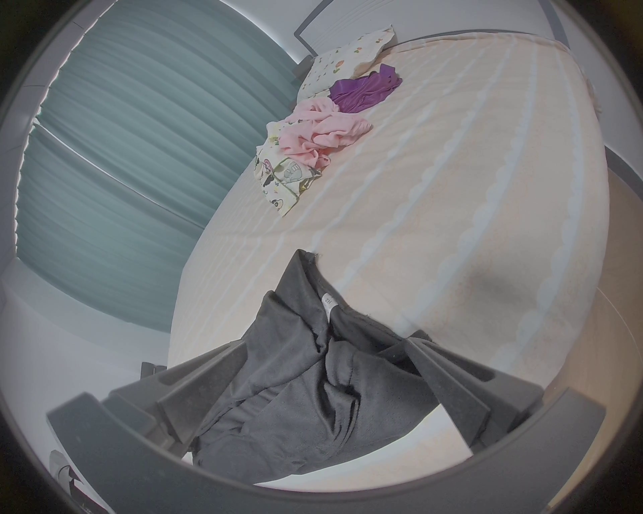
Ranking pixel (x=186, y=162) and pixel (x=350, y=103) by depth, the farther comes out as pixel (x=186, y=162).
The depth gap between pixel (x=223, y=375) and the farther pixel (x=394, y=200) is twelve centimetres.
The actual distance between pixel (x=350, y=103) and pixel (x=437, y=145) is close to thirty-one centimetres.
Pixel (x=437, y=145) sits seventeen centimetres from the camera.
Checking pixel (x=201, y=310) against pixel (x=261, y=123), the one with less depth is pixel (x=201, y=310).
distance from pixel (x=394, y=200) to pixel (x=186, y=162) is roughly one hundred sixty-five centimetres
